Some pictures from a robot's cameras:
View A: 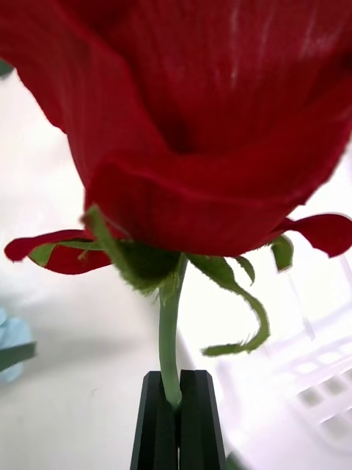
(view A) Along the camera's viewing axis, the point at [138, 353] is 29.1 cm out.
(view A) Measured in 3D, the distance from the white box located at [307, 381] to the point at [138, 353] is 16.8 cm.
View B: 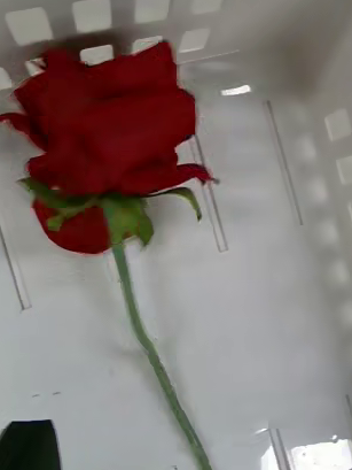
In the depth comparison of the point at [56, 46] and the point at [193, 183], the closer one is the point at [56, 46].
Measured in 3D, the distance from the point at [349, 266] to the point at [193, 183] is 10.4 cm.
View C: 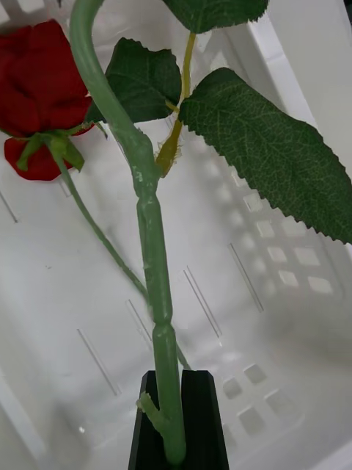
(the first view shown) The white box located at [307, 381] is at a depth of 27.8 cm.
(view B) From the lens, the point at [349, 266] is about 26.0 cm away.
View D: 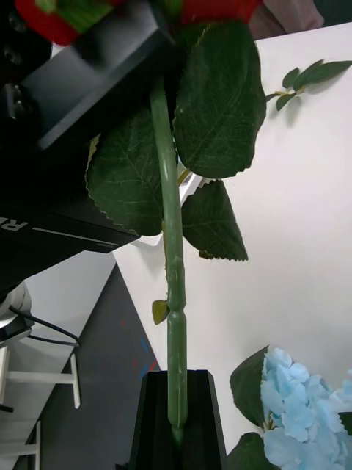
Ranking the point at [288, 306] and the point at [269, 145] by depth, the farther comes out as the point at [269, 145].
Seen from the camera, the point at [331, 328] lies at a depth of 35.8 cm.
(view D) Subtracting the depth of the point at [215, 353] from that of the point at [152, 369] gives 141.5 cm.
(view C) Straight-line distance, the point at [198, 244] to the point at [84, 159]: 12.6 cm.
